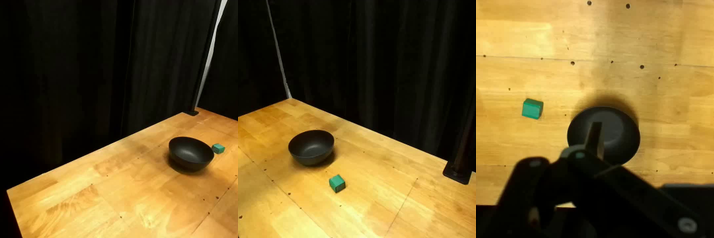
line length the cube at pixel column 532, row 108 to the bowl at pixel column 625, row 139:
20 centimetres
closer: the cube at pixel column 532, row 108 or pixel column 502, row 150:
The cube at pixel column 532, row 108
depth of pixel column 478, row 114:
53 centimetres
pixel column 615, row 106 ↔ pixel column 561, row 61 distance:
13 centimetres
real distance pixel column 555, row 45 to pixel column 502, row 166:
31 centimetres
